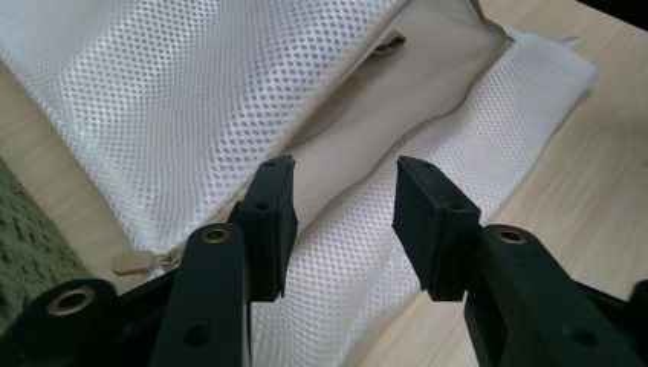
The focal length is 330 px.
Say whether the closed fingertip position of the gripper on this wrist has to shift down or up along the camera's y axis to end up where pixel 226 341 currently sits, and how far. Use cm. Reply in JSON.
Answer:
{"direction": "down", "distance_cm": 2.1}

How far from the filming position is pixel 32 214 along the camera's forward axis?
172 millimetres

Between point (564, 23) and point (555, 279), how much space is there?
1.348ft

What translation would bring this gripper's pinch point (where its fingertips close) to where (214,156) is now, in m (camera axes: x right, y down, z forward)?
(-0.062, -0.015, 0.047)

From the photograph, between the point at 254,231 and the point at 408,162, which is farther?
the point at 408,162

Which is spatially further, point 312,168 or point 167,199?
point 312,168

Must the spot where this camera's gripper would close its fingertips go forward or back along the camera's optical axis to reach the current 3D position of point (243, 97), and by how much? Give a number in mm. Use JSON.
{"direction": "forward", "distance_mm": 52}

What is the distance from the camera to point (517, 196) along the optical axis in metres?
0.23

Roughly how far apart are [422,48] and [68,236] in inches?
12.12

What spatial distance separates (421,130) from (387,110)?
3.3 centimetres

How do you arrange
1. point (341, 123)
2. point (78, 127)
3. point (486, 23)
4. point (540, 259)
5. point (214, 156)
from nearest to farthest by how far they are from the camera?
point (540, 259) → point (214, 156) → point (78, 127) → point (341, 123) → point (486, 23)

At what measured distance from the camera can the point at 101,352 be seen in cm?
5.4

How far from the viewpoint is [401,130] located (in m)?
0.25

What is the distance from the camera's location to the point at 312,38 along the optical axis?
16.2cm

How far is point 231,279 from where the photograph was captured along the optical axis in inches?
2.38

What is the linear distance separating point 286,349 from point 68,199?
163 millimetres

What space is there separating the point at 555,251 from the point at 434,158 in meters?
0.10

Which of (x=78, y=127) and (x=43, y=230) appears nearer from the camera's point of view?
(x=43, y=230)

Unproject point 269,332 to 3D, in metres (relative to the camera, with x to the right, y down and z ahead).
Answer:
(-0.027, 0.075, 0.166)

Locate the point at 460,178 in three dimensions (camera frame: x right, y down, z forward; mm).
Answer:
(93, -4, 226)

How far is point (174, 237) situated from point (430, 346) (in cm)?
14.2

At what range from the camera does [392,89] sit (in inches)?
10.72

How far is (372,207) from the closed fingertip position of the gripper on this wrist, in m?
0.10

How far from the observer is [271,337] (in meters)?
0.17

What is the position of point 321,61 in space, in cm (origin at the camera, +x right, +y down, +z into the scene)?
(-0.1, -5.9, 16.2)

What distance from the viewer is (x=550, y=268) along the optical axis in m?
0.06

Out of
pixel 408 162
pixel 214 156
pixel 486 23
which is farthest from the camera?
pixel 486 23
